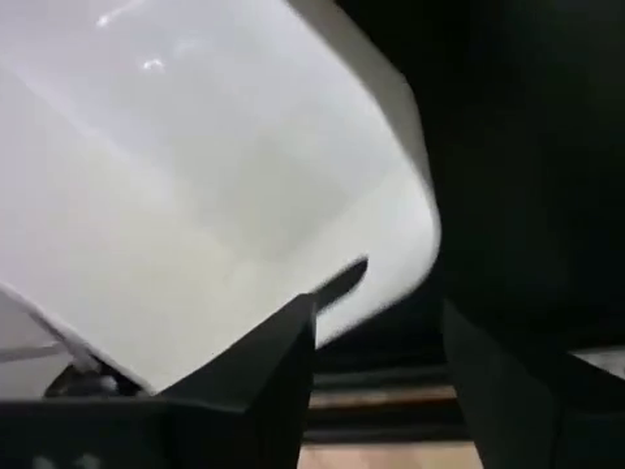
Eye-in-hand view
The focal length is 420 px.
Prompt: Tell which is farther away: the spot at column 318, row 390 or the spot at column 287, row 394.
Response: the spot at column 318, row 390

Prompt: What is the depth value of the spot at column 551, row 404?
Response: ~2.3 inches

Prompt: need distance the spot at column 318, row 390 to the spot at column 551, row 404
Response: ~8.3 inches

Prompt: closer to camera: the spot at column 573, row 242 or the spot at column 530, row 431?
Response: the spot at column 530, row 431

